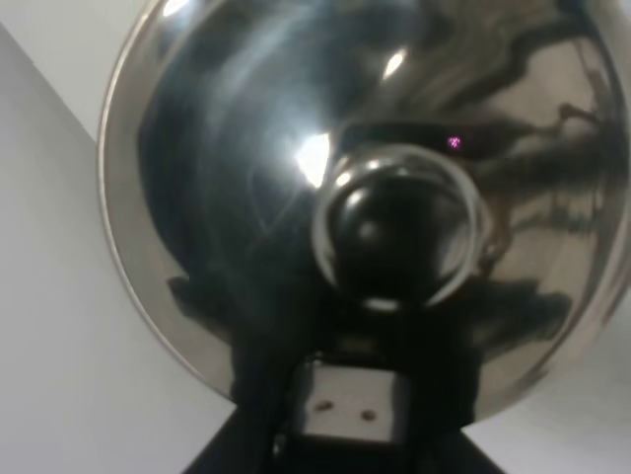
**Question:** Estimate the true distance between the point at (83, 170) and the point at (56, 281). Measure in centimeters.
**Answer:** I get 8.0 centimeters.

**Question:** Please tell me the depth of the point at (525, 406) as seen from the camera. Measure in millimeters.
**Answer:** Somewhere near 242 millimeters.

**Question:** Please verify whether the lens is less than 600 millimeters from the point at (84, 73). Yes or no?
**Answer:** yes

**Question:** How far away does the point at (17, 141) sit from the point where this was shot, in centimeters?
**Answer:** I'd estimate 39.7 centimeters.

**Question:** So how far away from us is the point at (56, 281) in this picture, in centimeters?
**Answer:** Approximately 37.0 centimeters.

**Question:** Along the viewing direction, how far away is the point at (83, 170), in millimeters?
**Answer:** 404 millimeters.

